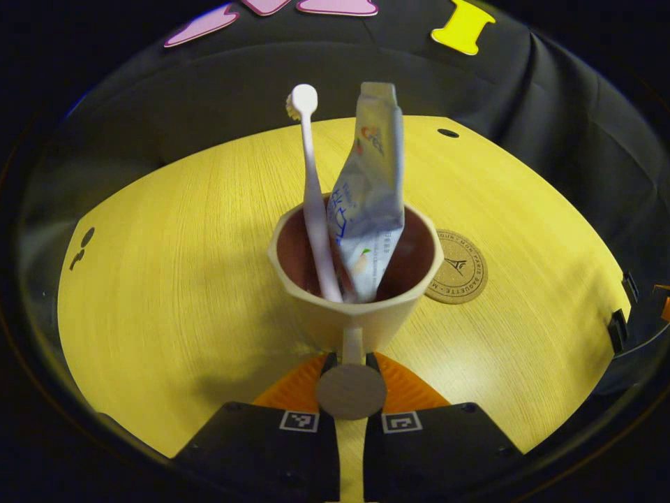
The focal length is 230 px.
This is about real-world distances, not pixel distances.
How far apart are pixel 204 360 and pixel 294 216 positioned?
0.151 m

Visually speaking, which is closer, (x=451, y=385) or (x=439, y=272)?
(x=451, y=385)

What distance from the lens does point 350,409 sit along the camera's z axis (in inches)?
2.62

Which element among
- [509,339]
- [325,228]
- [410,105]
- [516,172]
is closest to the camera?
[325,228]

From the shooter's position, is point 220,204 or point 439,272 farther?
point 220,204

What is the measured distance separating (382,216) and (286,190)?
7.82 inches

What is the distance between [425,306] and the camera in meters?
0.171

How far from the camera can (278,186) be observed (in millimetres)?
264

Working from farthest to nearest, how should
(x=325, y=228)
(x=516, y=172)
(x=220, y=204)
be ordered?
(x=516, y=172) → (x=220, y=204) → (x=325, y=228)

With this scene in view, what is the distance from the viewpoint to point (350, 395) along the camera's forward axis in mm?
72

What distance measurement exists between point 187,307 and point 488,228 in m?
0.340

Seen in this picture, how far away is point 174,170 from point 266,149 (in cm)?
19.4

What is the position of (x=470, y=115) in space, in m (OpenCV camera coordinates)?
(0.382, -0.461, 0.448)

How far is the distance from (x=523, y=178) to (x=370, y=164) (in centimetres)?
43.2

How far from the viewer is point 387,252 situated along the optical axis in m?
0.101

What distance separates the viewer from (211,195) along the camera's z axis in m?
0.260

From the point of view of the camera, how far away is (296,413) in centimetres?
6.5

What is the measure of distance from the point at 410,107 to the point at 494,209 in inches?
14.44

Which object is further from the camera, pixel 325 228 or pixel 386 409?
pixel 325 228

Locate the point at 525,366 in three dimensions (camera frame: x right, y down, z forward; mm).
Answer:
(177, 124, 125)

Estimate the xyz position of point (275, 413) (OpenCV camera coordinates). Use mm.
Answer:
(-25, 70, 63)

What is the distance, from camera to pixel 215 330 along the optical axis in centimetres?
15.8

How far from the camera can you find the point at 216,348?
0.486 ft
